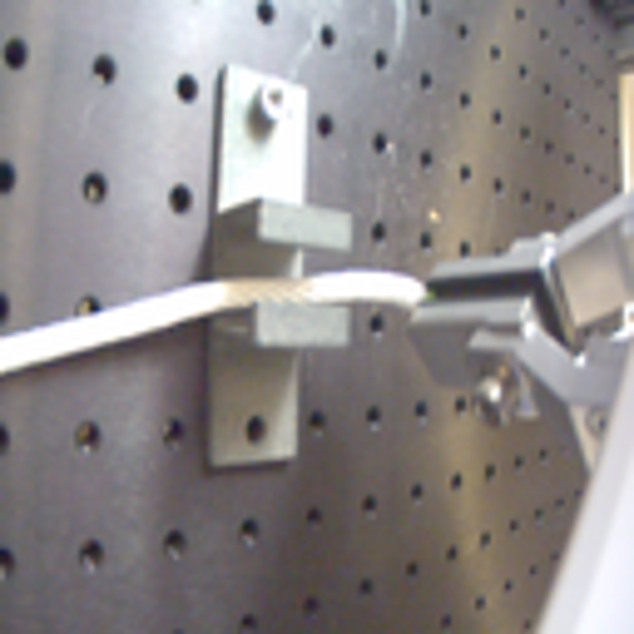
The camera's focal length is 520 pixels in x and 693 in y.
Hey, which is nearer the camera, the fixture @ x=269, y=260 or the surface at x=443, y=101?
I'd say the fixture @ x=269, y=260.
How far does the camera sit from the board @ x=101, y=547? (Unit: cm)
13.1 centimeters, roughly.
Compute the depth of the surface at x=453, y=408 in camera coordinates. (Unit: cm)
21.3 centimeters.
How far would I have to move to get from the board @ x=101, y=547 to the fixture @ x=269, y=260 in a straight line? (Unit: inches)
About 3.1 inches, straight-line.
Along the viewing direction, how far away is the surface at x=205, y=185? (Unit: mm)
Roughly 146 millimeters from the viewpoint.
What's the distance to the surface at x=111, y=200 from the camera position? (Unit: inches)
Its depth is about 5.1 inches.
